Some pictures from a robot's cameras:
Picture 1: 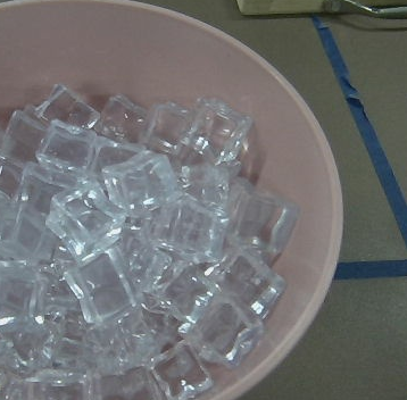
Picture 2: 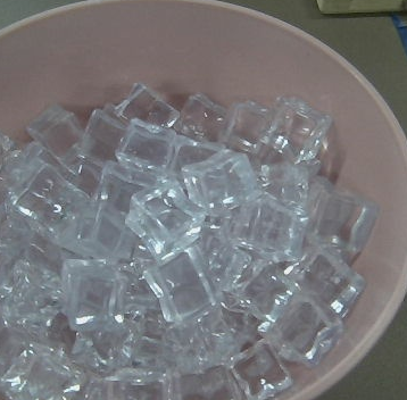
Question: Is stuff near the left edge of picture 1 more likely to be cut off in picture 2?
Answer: No

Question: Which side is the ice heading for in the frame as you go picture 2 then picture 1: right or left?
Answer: Left

